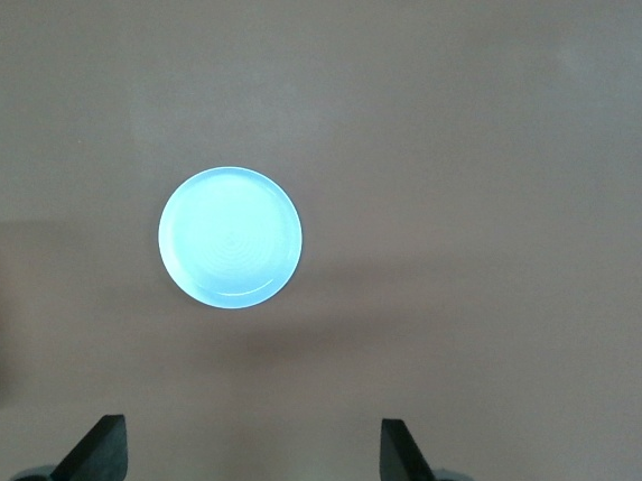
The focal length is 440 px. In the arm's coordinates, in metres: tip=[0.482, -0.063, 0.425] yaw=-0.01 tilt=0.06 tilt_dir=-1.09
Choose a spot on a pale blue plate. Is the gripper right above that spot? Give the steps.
Pale blue plate: at (229, 236)
Spot straight below the gripper: (265, 261)
Offset right in the picture ≈ -0.047 m
Offset up in the picture ≈ 0.036 m
Picture right, in the arm's axes = (cos(yaw), sin(yaw)) = (cos(-0.01), sin(-0.01)) = (1.000, -0.010)
Picture up, in the arm's axes = (-sin(yaw), cos(yaw)) = (0.010, 1.000)
Move = offset right · picture right + offset up · picture up = -0.047 · (1.000, -0.010) + 0.036 · (0.010, 1.000) = (-0.047, 0.036) m
Target = tip + move = (0.482, -0.063) + (-0.047, 0.036) = (0.435, -0.027) m
Distance to move = √((-0.047)² + 0.036²) = 0.059 m
Lined up (within 0.02 m)? 0.059 ≥ 0.02, so no
